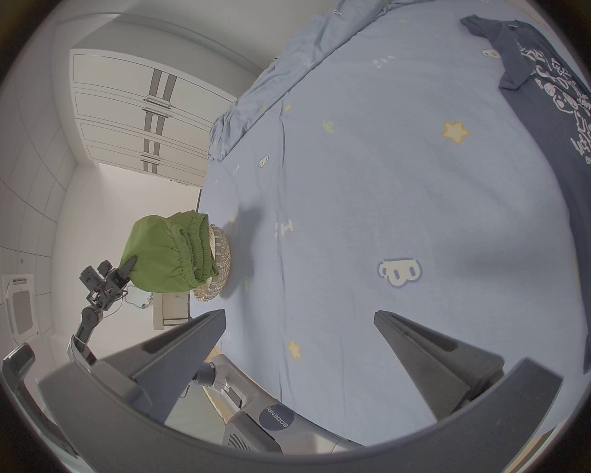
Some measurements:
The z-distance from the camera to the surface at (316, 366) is 9.0 in.
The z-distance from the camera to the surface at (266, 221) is 15.5 in.
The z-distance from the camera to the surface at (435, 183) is 6.0 in.
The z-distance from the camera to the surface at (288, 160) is 14.6 in.
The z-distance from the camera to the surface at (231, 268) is 19.6 in.
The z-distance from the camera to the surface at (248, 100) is 23.6 in.
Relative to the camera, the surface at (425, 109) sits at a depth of 6.2 in.
